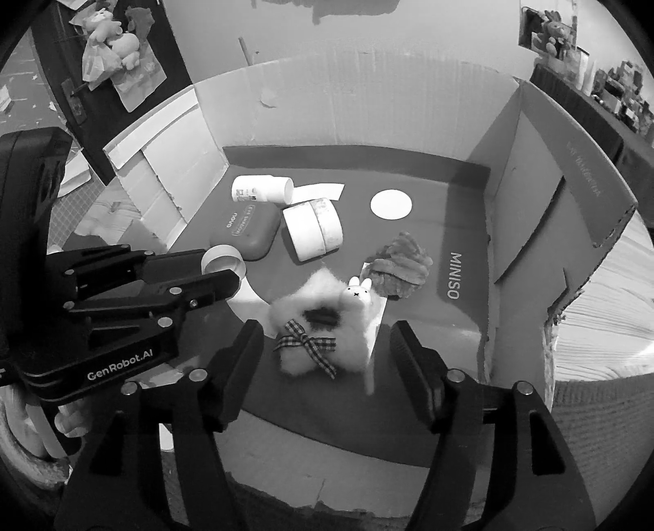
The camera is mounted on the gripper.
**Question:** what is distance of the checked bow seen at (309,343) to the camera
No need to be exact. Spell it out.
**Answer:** twelve centimetres

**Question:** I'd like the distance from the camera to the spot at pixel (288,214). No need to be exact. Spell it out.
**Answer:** fifteen centimetres

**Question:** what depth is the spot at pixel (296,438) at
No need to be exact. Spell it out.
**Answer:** ten centimetres

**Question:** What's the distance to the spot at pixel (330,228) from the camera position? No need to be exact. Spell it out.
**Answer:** fifteen centimetres

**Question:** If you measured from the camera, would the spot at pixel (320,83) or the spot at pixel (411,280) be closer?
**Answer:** the spot at pixel (411,280)

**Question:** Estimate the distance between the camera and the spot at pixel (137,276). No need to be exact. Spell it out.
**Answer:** thirteen centimetres

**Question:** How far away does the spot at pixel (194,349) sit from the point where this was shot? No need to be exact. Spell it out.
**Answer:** fourteen centimetres

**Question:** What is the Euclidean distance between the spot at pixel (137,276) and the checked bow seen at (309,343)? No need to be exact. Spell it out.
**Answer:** twelve centimetres

